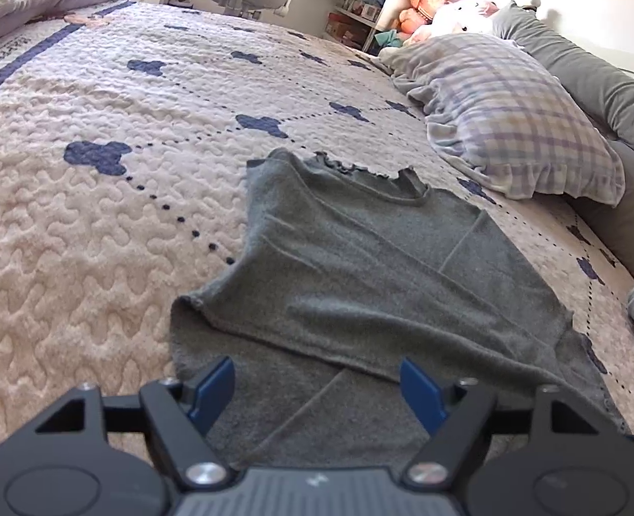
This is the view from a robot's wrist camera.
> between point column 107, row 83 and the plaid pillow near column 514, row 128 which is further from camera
the plaid pillow near column 514, row 128
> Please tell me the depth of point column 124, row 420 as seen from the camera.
8.6 cm
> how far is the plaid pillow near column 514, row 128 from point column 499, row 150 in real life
6.3 cm
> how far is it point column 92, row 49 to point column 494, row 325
64.7 cm
